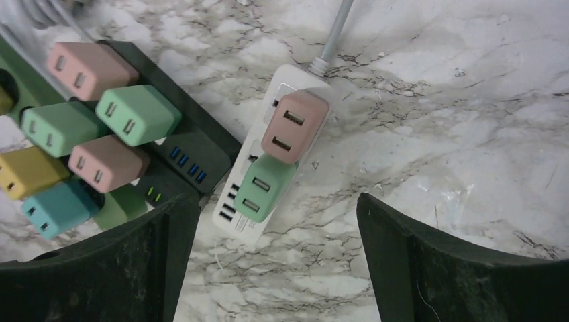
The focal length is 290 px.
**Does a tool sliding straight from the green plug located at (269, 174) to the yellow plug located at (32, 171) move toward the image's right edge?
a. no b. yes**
a

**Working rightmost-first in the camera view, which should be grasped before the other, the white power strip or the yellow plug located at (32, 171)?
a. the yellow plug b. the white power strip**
b

